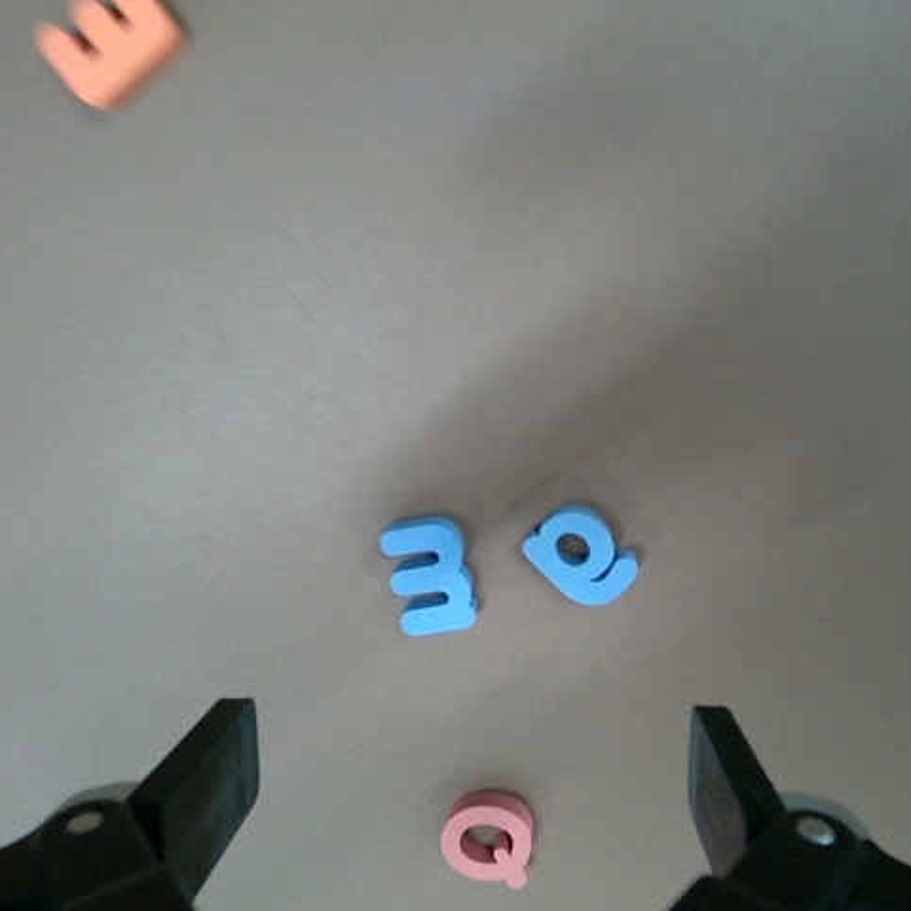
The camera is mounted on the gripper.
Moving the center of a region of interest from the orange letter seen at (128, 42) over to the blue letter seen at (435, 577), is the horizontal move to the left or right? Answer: right
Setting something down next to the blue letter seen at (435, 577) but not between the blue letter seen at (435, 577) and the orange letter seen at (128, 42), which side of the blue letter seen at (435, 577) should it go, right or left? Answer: right
